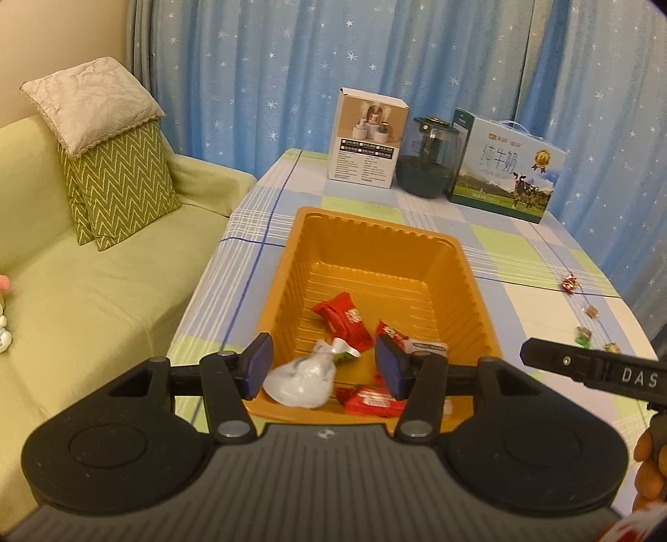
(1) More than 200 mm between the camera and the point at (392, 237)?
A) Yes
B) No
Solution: A) Yes
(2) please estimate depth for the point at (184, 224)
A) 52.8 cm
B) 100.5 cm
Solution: B) 100.5 cm
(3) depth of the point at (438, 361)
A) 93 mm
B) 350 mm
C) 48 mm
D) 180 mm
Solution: A) 93 mm
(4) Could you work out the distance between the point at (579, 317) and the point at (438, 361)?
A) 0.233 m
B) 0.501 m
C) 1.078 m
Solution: B) 0.501 m
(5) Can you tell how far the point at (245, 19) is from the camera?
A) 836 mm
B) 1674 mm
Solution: A) 836 mm
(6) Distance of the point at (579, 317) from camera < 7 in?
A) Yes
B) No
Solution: B) No
